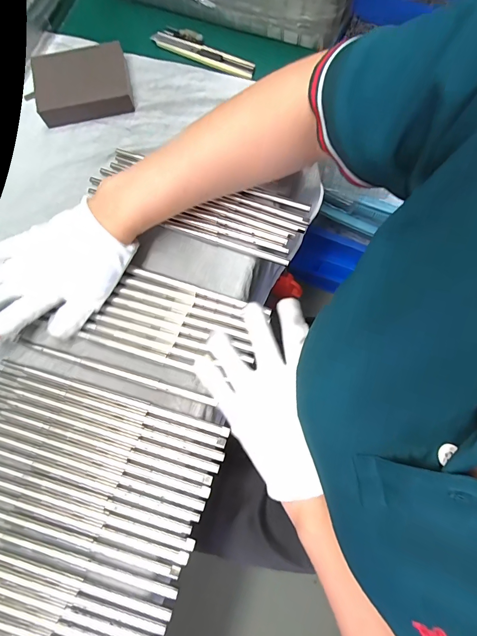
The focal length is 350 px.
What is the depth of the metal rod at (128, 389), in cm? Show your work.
Edge pixels: (4, 361), (227, 424)
Actual size: about 20.4 cm
Apparent size = sqrt((227 - 4)^2 + (424 - 361)^2) = 232 px
Depth = focal length * actual size / apparent size = 350 * 20.4 / 232 = 30.8 cm
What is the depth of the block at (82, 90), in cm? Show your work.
Edge pixels: (33, 93), (129, 75)
Actual size: about 10.7 cm
Apparent size = sqrt((129 - 33)^2 + (93 - 75)^2) = 98 px
Depth = focal length * actual size / apparent size = 350 * 10.7 / 98 = 38.2 cm
